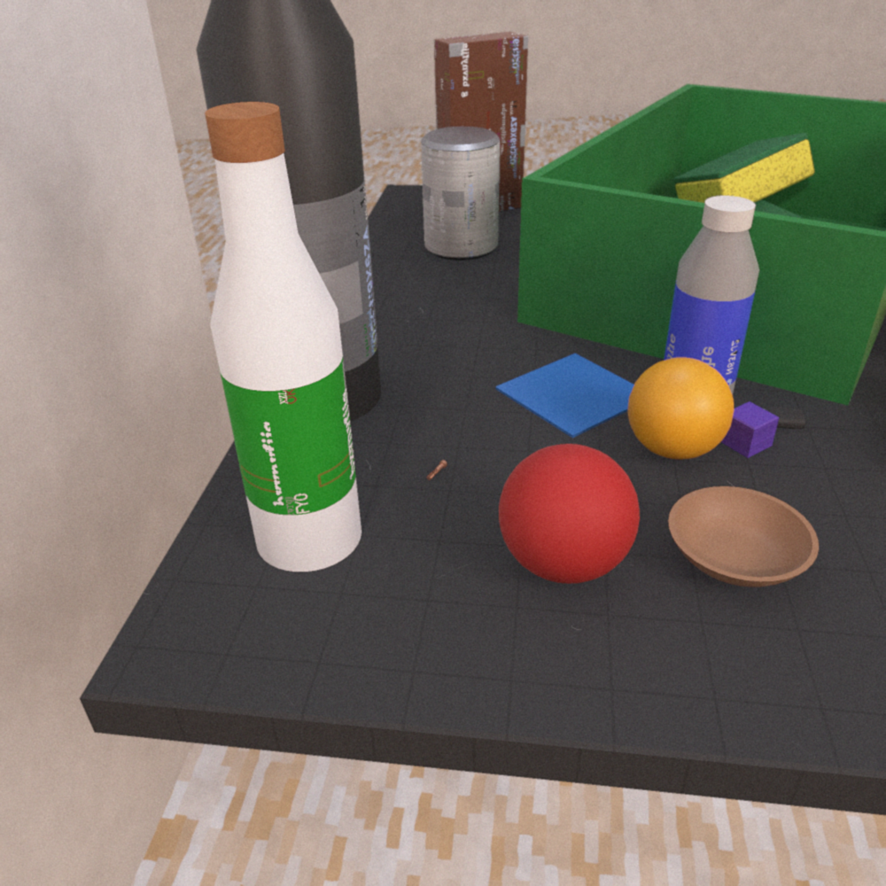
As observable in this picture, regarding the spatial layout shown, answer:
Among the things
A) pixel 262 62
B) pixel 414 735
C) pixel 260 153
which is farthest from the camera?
pixel 262 62

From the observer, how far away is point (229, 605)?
0.418 meters

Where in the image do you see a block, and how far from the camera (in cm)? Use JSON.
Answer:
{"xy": [750, 430], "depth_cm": 50.2}

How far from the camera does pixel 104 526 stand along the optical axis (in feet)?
2.939

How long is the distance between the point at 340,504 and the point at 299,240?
13.9 centimetres

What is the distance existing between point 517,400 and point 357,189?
0.183m

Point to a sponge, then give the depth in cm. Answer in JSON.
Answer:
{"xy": [749, 170], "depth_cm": 75.4}

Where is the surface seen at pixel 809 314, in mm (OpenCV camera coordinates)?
(248, -87, 544)

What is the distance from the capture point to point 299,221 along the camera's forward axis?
47.0cm

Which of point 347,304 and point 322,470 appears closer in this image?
point 322,470

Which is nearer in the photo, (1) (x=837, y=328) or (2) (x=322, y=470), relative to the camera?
(2) (x=322, y=470)

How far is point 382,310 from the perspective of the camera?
70.2cm

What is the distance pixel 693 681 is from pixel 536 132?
12.837 ft

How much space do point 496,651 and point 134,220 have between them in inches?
29.32

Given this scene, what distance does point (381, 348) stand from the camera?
645 mm

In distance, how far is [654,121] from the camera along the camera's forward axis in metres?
0.789

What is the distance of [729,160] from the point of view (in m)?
0.780

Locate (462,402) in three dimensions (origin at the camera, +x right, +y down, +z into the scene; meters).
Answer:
(0.014, -0.029, 0.575)

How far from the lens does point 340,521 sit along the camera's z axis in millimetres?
431
